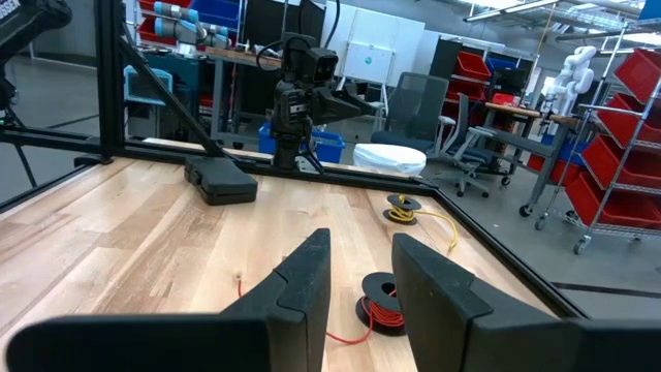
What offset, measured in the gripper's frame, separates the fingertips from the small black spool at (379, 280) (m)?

right 0.043; down 0.176; forward 0.223

